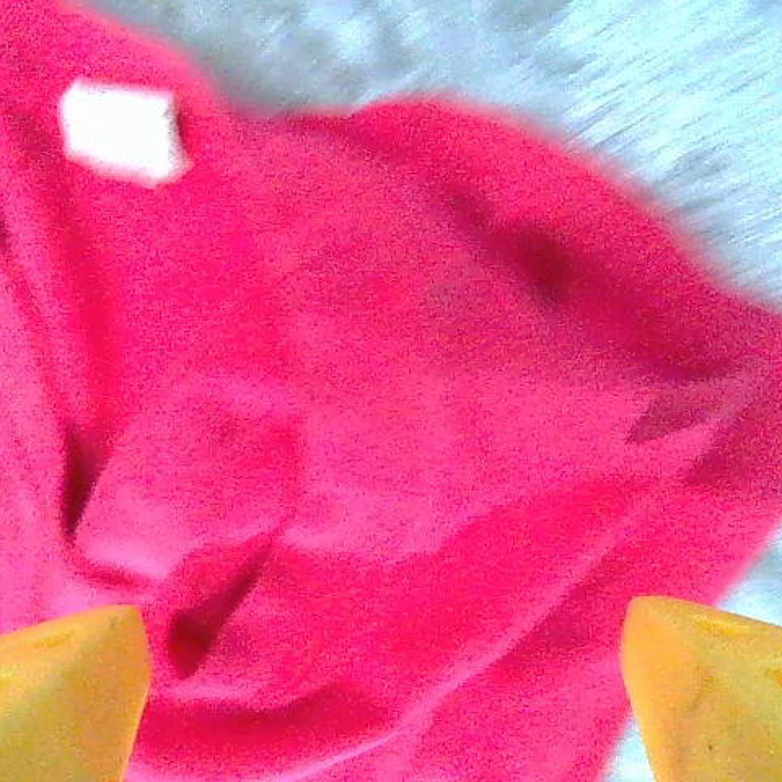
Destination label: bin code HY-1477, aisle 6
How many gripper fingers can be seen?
Two gripper fingers can be seen.
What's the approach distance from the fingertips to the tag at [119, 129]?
Approximately 94 mm.
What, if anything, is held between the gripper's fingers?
Nothing appears to be gripped; the fingers are open over the fabric.
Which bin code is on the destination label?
HY-1477
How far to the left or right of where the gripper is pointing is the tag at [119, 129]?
Roughly 62 mm left.
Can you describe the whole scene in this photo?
A crumpled, bright pinkish-red piece of fabric fills most of the view, with a small white patch like a tag near the upper left. It lies on a pale, furry-looking surface. Two yellow gripper fingers reach in from the lower left and lower right.
